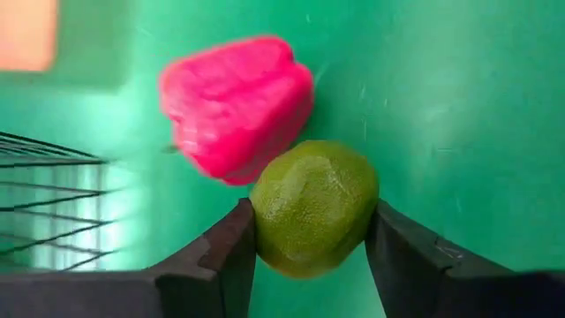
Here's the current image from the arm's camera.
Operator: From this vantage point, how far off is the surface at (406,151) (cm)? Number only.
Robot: 15.8
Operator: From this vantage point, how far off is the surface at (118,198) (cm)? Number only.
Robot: 22.8
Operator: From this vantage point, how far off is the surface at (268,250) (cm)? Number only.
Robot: 9.4
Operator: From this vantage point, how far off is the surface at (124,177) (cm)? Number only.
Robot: 22.6
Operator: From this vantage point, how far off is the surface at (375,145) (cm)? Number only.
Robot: 16.3
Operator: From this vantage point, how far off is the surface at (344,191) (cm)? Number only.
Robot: 9.0
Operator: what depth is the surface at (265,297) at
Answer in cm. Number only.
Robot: 18.7
